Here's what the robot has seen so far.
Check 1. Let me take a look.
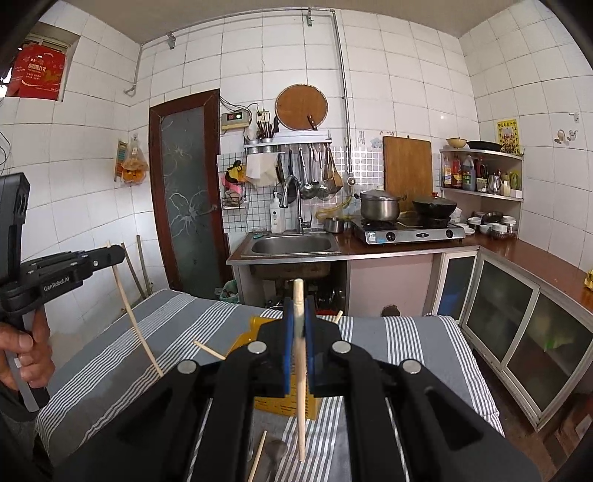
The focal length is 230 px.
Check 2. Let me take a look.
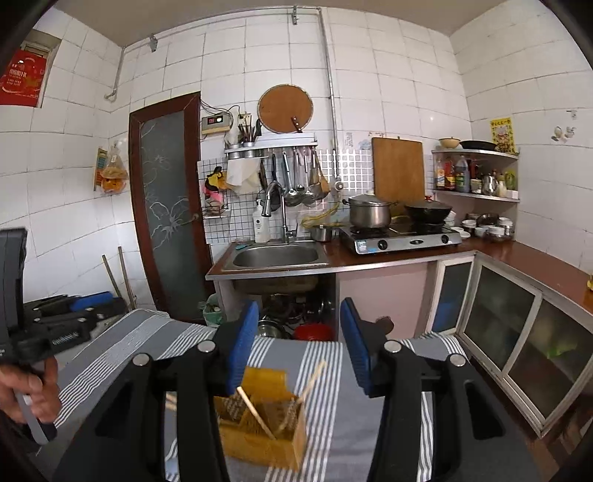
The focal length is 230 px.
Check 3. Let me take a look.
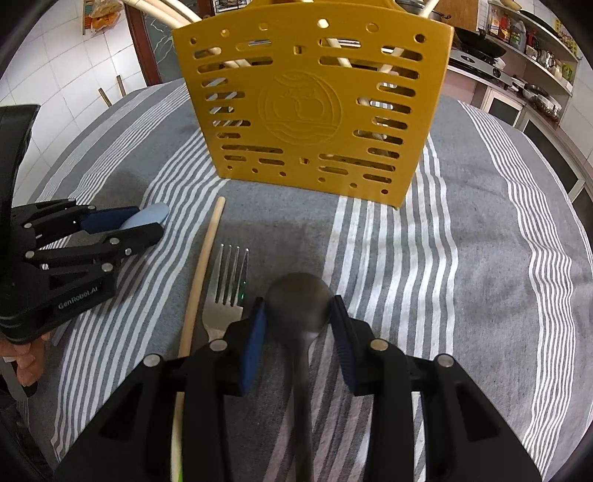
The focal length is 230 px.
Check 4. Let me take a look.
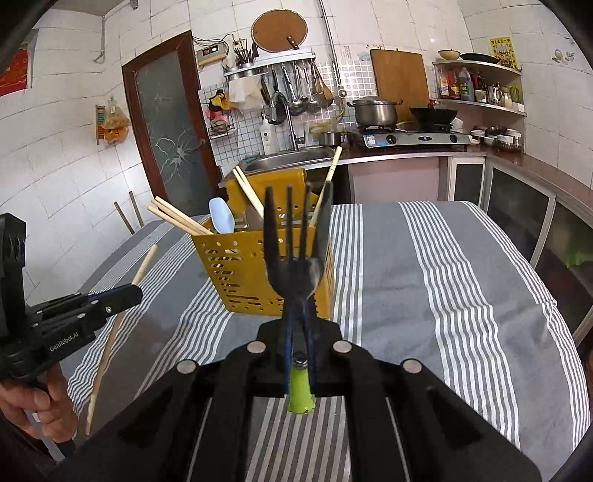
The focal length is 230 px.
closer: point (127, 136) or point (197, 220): Point (197, 220)
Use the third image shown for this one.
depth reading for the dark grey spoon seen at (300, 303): 0.4ft
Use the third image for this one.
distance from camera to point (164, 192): 0.6ft
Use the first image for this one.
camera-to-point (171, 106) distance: 4.5ft
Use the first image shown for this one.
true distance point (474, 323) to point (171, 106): 9.1ft
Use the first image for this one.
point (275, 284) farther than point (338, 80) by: 1.5ft
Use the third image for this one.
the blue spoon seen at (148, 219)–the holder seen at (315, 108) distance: 0.5ft
